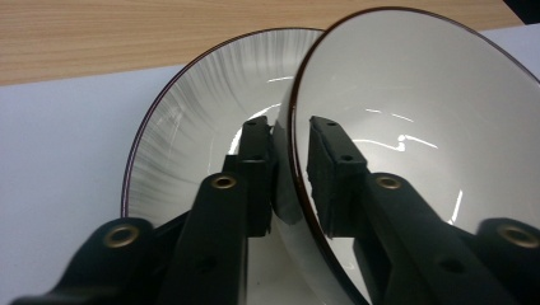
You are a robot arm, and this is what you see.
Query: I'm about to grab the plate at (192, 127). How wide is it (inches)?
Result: approx. 1.5 inches
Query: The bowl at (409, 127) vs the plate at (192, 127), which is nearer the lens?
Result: the plate
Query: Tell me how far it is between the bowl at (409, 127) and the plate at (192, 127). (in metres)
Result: approx. 0.119 metres
